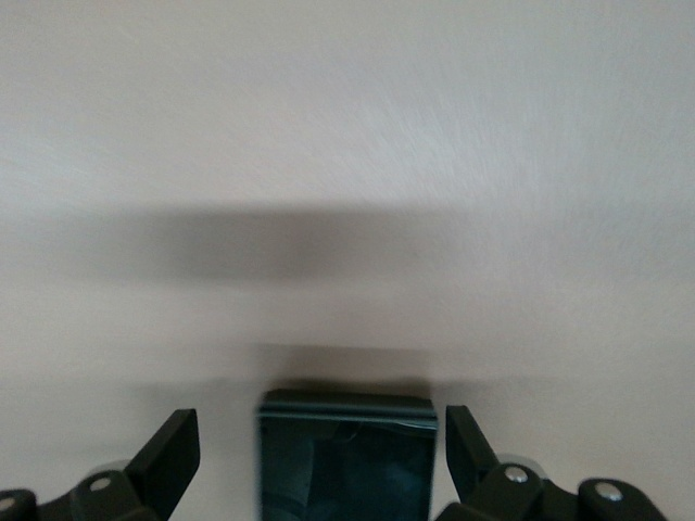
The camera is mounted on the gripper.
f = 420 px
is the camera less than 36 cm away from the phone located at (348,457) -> yes
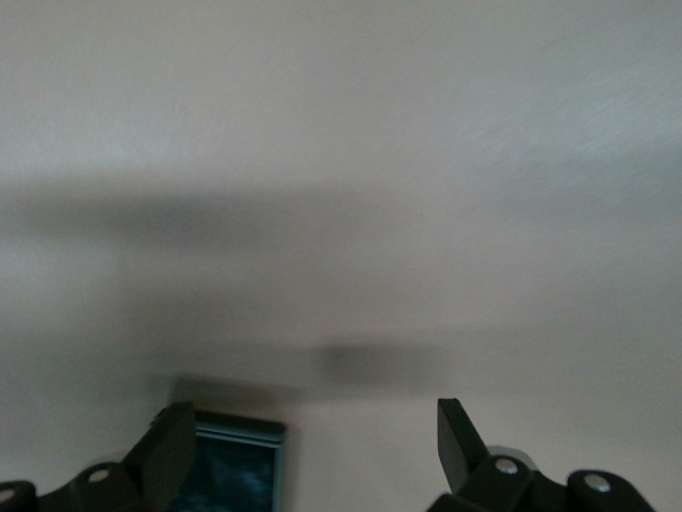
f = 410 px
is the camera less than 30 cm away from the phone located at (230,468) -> yes
